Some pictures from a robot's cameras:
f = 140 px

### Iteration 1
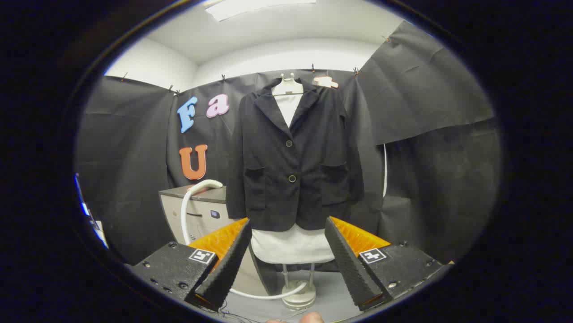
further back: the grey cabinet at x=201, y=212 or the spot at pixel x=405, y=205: the spot at pixel x=405, y=205
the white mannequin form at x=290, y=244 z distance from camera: 42.8 cm
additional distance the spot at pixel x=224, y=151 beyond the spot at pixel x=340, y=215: 54.0 cm

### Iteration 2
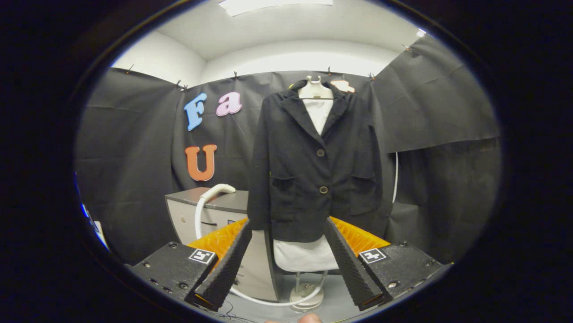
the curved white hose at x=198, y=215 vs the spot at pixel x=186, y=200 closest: the curved white hose at x=198, y=215
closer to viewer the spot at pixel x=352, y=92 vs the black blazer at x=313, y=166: the black blazer at x=313, y=166

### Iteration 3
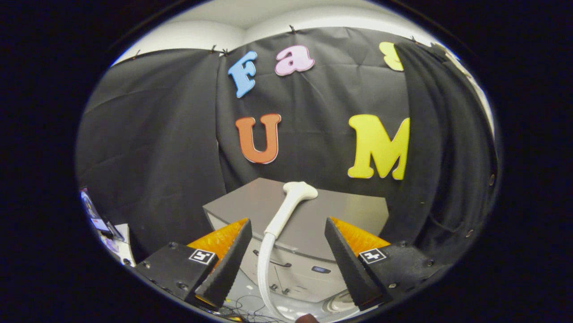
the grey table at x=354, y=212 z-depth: 35.0 cm
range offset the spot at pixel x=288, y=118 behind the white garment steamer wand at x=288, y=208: 35.4 cm
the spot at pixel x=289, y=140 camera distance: 71.6 cm
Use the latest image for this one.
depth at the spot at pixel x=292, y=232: 27.6 cm
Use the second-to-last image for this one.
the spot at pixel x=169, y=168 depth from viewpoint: 87.8 cm

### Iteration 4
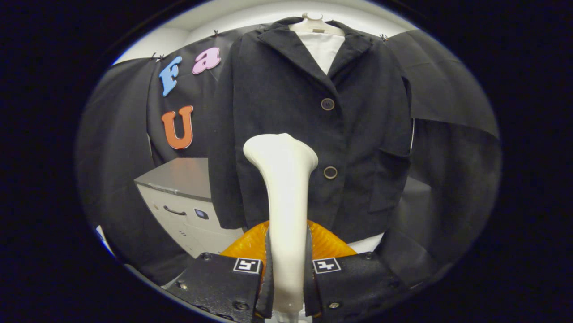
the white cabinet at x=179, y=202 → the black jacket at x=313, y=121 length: 41.7 cm
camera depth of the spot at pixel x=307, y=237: 9.9 cm
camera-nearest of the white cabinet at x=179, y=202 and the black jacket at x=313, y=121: the black jacket

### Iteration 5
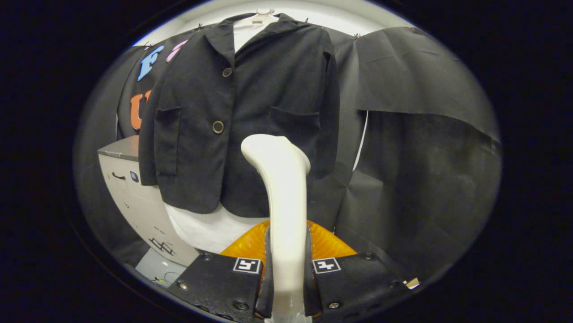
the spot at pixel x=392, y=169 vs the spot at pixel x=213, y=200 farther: the spot at pixel x=392, y=169
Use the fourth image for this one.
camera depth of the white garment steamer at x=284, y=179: 11.9 cm
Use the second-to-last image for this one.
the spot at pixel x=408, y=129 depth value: 22.0 cm
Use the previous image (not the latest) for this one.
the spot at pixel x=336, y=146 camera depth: 22.9 cm
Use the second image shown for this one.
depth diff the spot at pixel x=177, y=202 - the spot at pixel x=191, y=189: -21.1 cm
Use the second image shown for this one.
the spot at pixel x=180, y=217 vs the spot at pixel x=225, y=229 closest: the spot at pixel x=225, y=229
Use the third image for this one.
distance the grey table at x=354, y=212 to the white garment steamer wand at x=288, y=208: 18.4 cm
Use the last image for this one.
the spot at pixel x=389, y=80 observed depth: 43.3 cm
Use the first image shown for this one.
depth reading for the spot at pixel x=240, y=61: 106.2 cm
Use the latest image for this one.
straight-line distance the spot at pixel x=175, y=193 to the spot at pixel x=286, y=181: 28.1 cm
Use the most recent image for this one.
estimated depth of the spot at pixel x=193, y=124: 21.2 cm
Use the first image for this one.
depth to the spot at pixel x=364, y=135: 92.5 cm
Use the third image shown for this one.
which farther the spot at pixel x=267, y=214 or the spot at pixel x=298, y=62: the spot at pixel x=298, y=62
